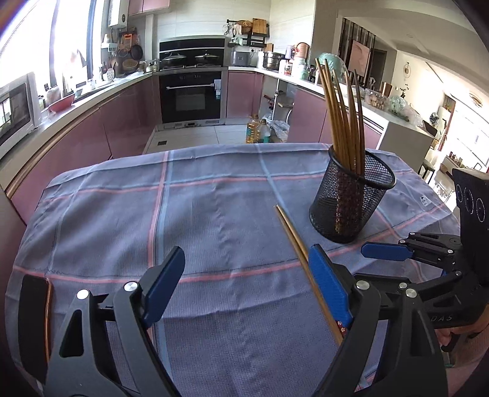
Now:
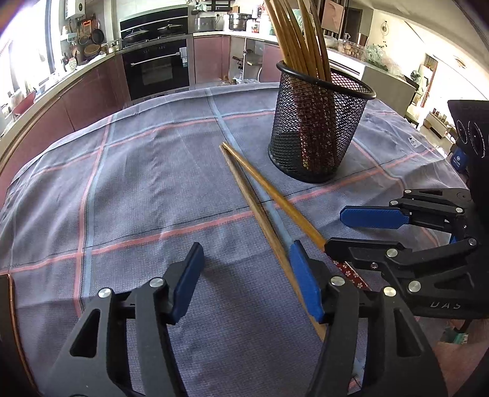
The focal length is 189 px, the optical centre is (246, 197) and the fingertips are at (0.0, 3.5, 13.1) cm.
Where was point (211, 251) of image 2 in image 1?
[269, 289]
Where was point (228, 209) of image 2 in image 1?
[281, 260]
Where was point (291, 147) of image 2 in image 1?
[329, 216]
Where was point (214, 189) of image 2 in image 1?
[270, 244]
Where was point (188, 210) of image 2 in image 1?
[251, 258]
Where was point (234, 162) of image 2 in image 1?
[285, 222]
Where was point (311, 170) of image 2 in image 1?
[341, 234]
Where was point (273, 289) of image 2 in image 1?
[310, 317]
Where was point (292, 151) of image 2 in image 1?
[328, 217]
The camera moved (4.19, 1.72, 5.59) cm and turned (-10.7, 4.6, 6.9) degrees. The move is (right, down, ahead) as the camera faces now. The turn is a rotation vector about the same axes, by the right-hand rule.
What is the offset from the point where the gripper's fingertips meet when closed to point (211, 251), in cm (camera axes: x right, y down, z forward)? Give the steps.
Same point in image 1: (269, 289)
Lens distortion: too large to triangulate
Depth by eye ≈ 12.8 cm
Right of the camera ≈ -2.5 cm
Down from the camera ≈ 3.8 cm
Offset = (right, down, depth) - fingertips = (-2.5, 3.8, 12.8) - (0.0, 3.5, 13.1) = (-2.5, 0.3, -0.3) cm
Between the fingers? maybe
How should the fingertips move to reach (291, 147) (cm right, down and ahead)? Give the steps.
Same point in image 1: (329, 216)
Lens distortion: too large to triangulate
Depth by eye ≈ 16.1 cm
Right of the camera ≈ 4.0 cm
Down from the camera ≈ -4.4 cm
Offset = (right, down, depth) - fingertips = (4.0, -4.4, 16.1) - (0.0, 3.5, 13.1) = (4.0, -7.9, 3.0) cm
Between the fingers? no
